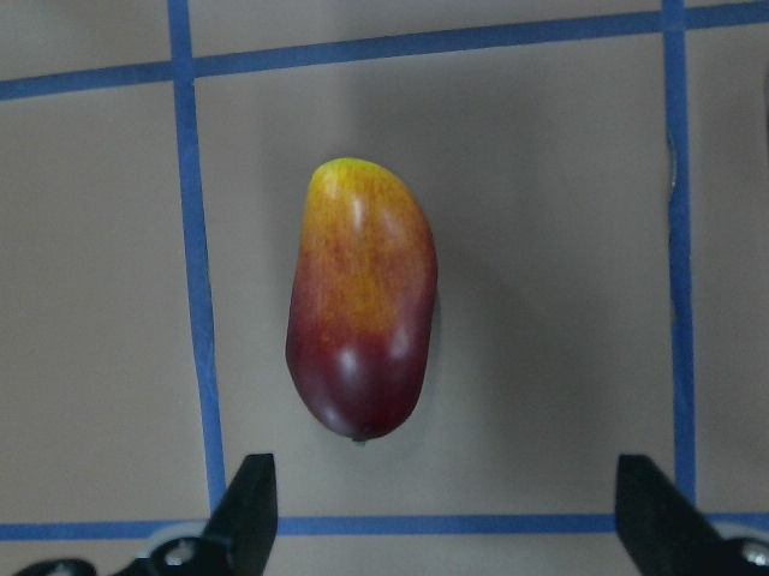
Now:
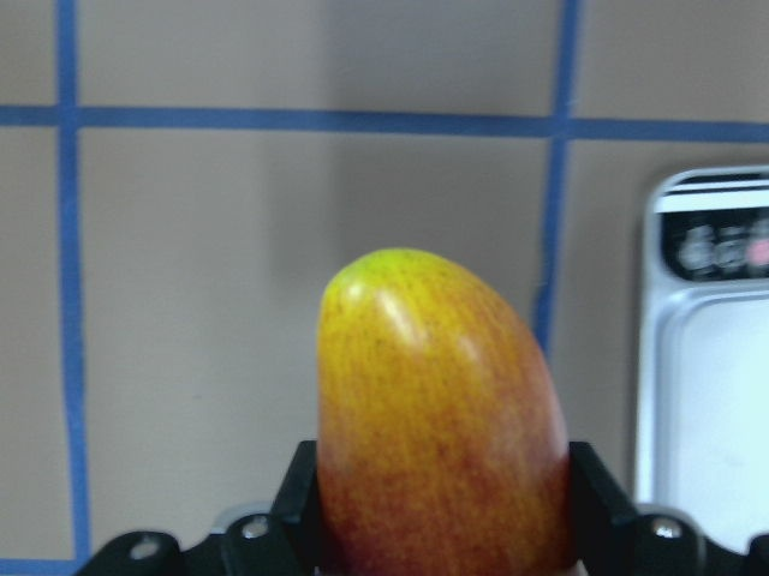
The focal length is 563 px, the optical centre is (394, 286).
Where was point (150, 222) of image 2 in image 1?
[266, 164]
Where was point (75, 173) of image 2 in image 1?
[192, 123]
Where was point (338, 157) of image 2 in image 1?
[446, 76]
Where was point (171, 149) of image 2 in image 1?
[281, 88]
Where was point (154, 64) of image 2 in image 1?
[261, 7]
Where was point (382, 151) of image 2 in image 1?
[490, 65]
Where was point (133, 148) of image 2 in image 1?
[246, 91]
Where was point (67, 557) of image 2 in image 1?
[204, 513]
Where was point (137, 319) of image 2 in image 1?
[259, 263]
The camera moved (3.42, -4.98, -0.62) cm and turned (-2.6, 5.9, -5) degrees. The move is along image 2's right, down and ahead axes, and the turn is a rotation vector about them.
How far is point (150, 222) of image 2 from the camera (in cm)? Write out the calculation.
In image 1: (266, 164)
Lens distortion: small
Without the rotation = (266, 164) rotated by (2.6, -5.9, 5) degrees = (214, 119)
Shift in y = 119 - 222 = -103 px
Pixels from centre = 119 - 286 = -167 px
Depth = (focal length · move down - pixels from centre · move ahead) / shift = (563 · (-4.98) - (-167) · (-0.62)) / (-103) = (-2803.74 - 103.54) / (-103) = -2907.28 / (-103) = 28.2 cm
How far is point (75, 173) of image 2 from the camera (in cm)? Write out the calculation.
In image 1: (192, 123)
Lens distortion: small
Without the rotation = (192, 123) rotated by (2.6, -5.9, 5) degrees = (137, 66)
Shift in y = 66 - 173 = -107 px
Pixels from centre = 66 - 286 = -220 px
Depth = (focal length · move down - pixels from centre · move ahead) / shift = (563 · (-4.98) - (-220) · (-0.62)) / (-107) = (-2803.74 - 136.4) / (-107) = -2940.14 / (-107) = 27.5 cm
